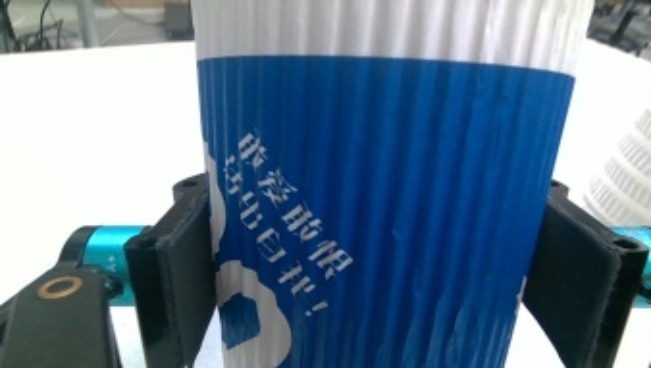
Q1. Checking: how far is the point at (99, 288) from the point at (97, 261) (cm)?
A1. 1.4 cm

Q2. Can you tell how far the point at (312, 336) is from the camera?
[A] 7.2 cm
[B] 13.6 cm
A2. A

Q3. Now determine: the point at (207, 214) or the point at (31, 297), which is farther from the camera?
[A] the point at (207, 214)
[B] the point at (31, 297)
A3. A

Q4. Give the 3D distance separating the point at (312, 336) and the point at (594, 334).
[A] 10.5 cm
[B] 5.1 cm
A4. B

